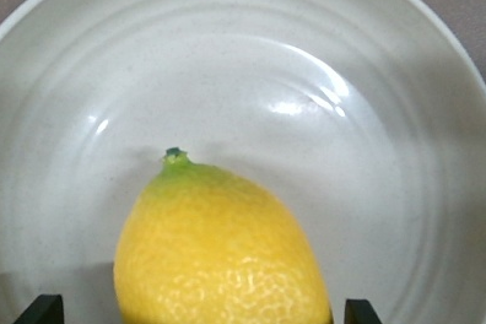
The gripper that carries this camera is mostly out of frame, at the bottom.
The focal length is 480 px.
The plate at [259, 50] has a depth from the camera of 16 centimeters.
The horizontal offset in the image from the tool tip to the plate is 2 centimeters right.
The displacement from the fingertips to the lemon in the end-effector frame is 1 centimeter right, 3 centimeters up and 4 centimeters back.
